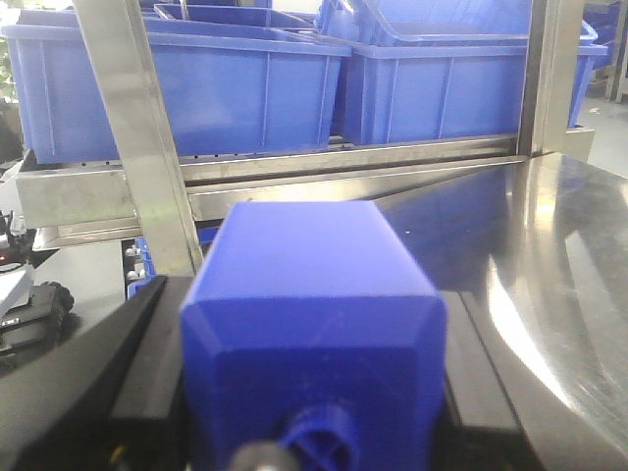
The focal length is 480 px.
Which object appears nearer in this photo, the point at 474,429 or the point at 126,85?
the point at 474,429

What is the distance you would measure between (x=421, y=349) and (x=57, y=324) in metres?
1.78

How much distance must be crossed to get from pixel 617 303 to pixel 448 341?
0.46 metres

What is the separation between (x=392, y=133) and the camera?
0.77m

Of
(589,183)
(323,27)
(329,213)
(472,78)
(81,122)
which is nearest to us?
(329,213)

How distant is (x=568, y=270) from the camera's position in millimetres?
517

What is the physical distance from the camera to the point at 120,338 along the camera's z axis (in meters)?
0.09

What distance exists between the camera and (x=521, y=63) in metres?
0.79

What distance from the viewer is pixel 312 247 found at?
99mm

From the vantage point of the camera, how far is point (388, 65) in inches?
28.32

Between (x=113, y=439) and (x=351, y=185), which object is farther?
(x=351, y=185)

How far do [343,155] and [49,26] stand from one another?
0.42 meters

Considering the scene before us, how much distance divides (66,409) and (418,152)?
74.7cm

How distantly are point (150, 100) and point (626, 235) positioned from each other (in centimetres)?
56.1

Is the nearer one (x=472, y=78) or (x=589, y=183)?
(x=589, y=183)

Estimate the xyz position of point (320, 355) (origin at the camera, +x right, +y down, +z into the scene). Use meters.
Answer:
(0.003, 0.021, 0.073)

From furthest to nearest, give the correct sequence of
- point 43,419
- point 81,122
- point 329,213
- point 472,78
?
point 472,78 > point 81,122 > point 329,213 > point 43,419

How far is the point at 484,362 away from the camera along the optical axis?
0.09 meters

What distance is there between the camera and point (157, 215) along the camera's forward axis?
595 mm

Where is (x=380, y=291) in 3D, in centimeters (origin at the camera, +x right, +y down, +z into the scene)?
(1.2, 1.2, 7.6)

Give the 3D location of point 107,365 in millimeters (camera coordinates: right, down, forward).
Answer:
(-31, 24, 79)

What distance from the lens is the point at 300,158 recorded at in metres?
0.70
